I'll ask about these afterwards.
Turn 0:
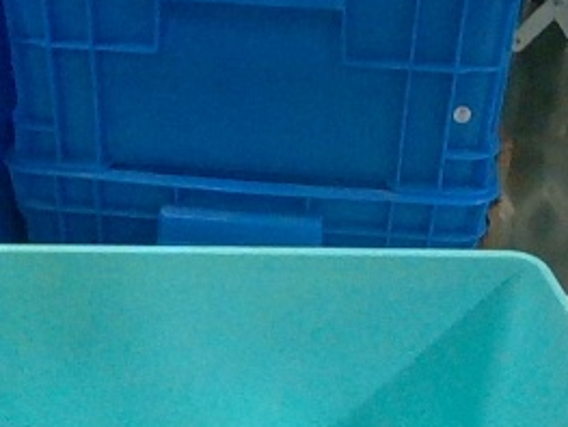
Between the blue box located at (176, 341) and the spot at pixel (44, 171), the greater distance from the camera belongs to the spot at pixel (44, 171).
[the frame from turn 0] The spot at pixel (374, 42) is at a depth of 50 cm.
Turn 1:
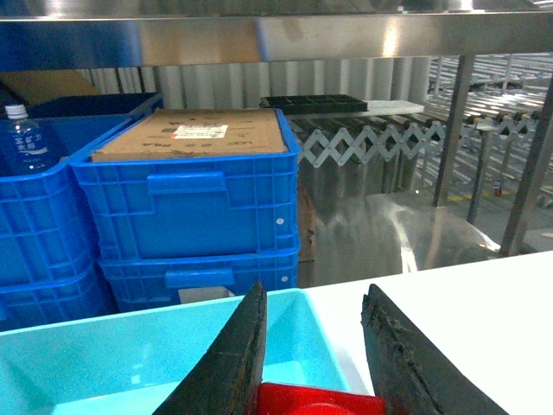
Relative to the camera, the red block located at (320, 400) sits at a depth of 7 cm.
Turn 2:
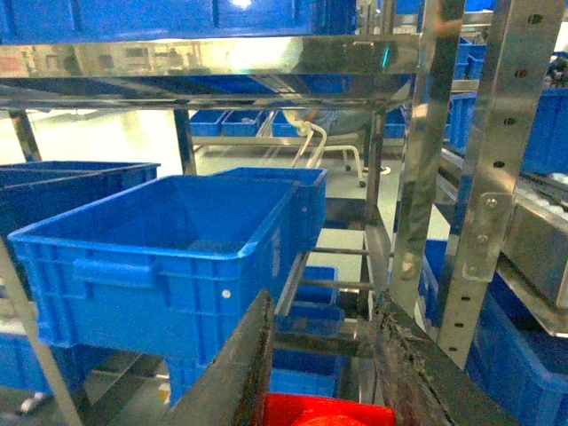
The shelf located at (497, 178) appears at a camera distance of 41 cm.
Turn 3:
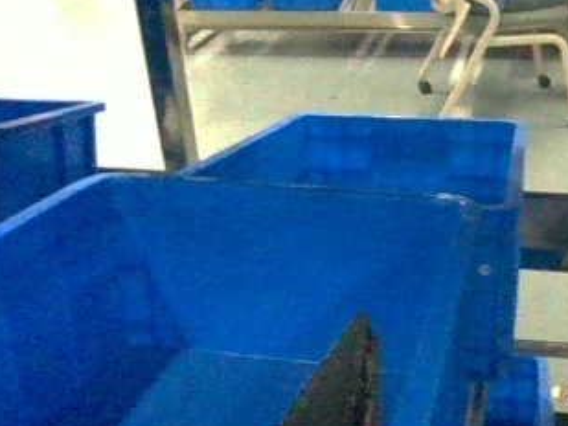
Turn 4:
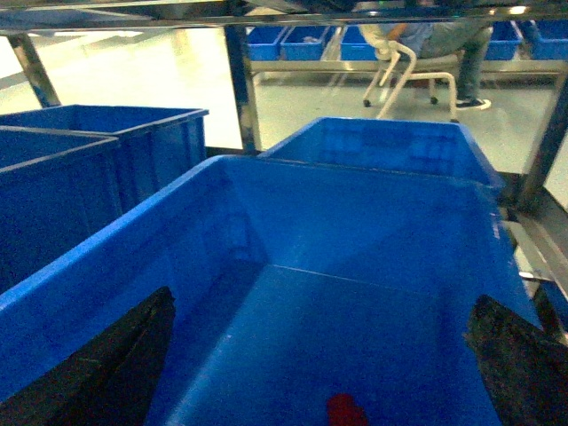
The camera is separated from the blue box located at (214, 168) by 45 cm.
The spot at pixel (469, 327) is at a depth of 10 cm.
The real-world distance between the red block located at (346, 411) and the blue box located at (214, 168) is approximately 31 cm.
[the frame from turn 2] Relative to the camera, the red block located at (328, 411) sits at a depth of 8 cm.
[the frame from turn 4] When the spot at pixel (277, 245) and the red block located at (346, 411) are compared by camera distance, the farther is the spot at pixel (277, 245).
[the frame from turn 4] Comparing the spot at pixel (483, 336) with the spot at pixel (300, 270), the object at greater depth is the spot at pixel (300, 270).
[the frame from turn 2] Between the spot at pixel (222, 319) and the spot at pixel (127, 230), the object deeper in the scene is the spot at pixel (127, 230).
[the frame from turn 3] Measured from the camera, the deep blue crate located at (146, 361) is 67 cm away.
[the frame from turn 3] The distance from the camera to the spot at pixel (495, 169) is 97 cm.
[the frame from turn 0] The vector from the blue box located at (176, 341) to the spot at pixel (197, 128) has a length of 19 cm.
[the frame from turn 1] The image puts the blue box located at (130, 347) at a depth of 36 cm.
